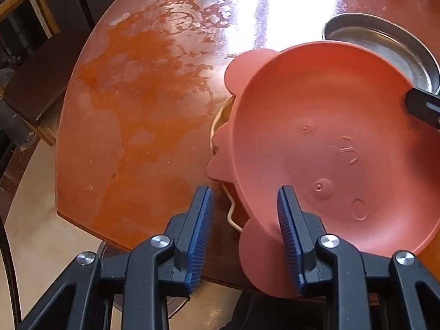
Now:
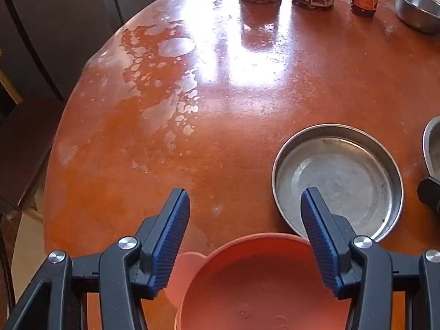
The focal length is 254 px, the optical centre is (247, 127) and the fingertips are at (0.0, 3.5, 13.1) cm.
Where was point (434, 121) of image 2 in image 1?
out of view
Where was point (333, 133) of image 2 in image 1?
[373, 25]
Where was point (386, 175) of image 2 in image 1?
[423, 67]
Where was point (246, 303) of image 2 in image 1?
[309, 118]
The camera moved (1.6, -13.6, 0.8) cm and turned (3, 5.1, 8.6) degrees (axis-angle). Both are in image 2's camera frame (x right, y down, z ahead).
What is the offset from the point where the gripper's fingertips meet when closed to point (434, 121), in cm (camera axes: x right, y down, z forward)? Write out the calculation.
In image 1: out of view, so can't triangulate
Depth by eye ~ 24.6 cm
Right of the camera ~ 22.6 cm
Down from the camera ~ -0.8 cm
From the fingertips = (right, down, depth) - fingertips = (22.6, -0.8, 24.6) - (0.0, 3.5, 13.1) = (22.6, -4.3, 11.5) cm
Would the fingertips close on that exact spot? no
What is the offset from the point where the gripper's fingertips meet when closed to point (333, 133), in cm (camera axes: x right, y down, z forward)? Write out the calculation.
In image 1: (373, 25)
Lens distortion: too large to triangulate
Depth by eye ~ 27.3 cm
Right of the camera ~ 9.6 cm
Down from the camera ~ 0.6 cm
From the fingertips = (right, down, depth) - fingertips = (9.6, 0.6, 27.3) - (0.0, 3.5, 13.1) = (9.6, -2.9, 14.2) cm
Would the fingertips close on that exact spot? no
